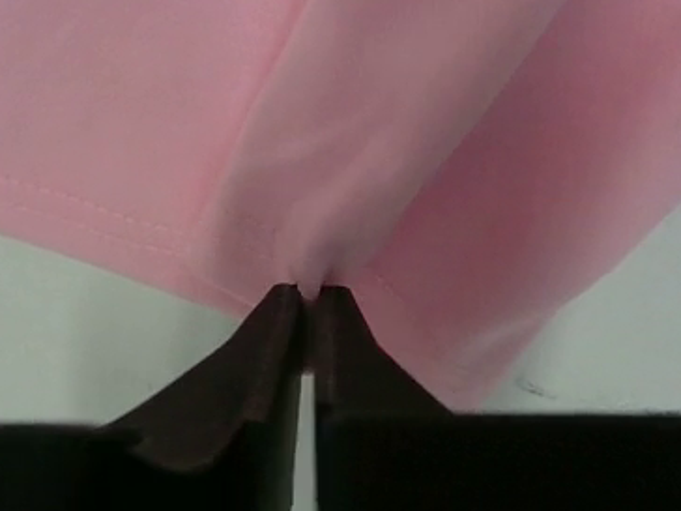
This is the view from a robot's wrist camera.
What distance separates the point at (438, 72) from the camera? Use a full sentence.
The point at (438, 72) lies at roughly 13.9 cm from the camera.

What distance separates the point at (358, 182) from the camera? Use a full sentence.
The point at (358, 182) lies at roughly 15.3 cm from the camera.

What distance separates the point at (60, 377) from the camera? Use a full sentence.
The point at (60, 377) lies at roughly 20.6 cm from the camera.

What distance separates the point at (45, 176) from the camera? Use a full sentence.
The point at (45, 176) lies at roughly 16.7 cm from the camera.

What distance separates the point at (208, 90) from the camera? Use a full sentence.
The point at (208, 90) lies at roughly 14.9 cm from the camera.

